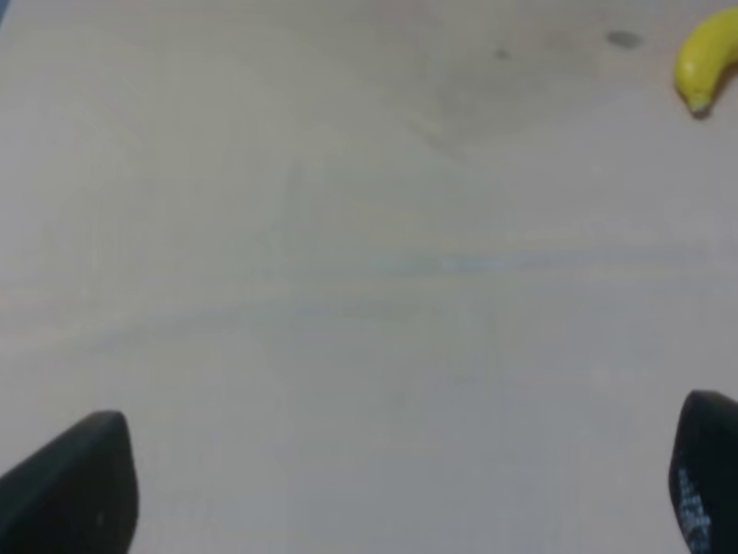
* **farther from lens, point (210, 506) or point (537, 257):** Point (537, 257)
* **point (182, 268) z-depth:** 39.1 centimeters
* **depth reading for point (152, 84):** 46.5 centimeters
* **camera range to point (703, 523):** 9.9 centimeters
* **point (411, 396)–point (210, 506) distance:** 10.8 centimeters
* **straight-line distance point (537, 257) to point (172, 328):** 20.5 centimeters
